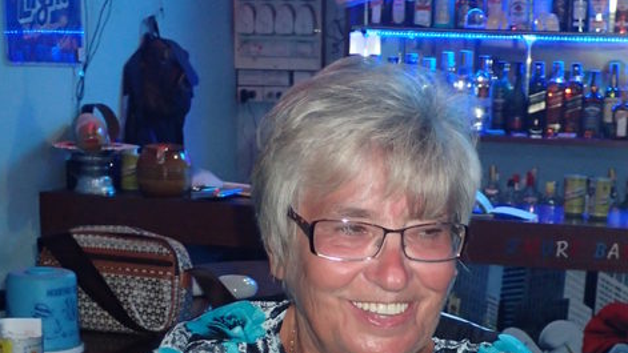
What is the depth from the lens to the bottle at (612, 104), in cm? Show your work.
Opposite edges: (615, 61), (606, 138)
Actual size across the line of sight ≈ 33.0 cm
Size in pixels = √((615 - 606)² + (138 - 61)²) = 78 px
Focal length ≈ 1230 px
Depth = focal length · actual size / size in pixels = 1230 · 33.0 / 78 = 520.4 cm
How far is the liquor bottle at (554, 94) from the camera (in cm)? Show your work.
Opposite edges: (557, 61), (552, 138)
Actual size across the line of sight ≈ 31.8 cm
Size in pixels = √((557 - 552)² + (138 - 61)²) = 77 px
Depth = focal length · actual size / size in pixels = 1230 · 31.8 / 77 = 508.0 cm
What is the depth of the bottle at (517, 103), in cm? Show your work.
Opposite edges: (518, 63), (514, 135)
Actual size across the line of sight ≈ 30.0 cm
Size in pixels = √((518 - 514)² + (135 - 63)²) = 72 px
Depth = focal length · actual size / size in pixels = 1230 · 30.0 / 72 = 512.5 cm
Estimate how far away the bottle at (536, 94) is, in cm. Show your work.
Opposite edges: (539, 61), (534, 136)
Actual size across the line of sight ≈ 31.4 cm
Size in pixels = √((539 - 534)² + (136 - 61)²) = 75 px
Depth = focal length · actual size / size in pixels = 1230 · 31.4 / 75 = 515.0 cm
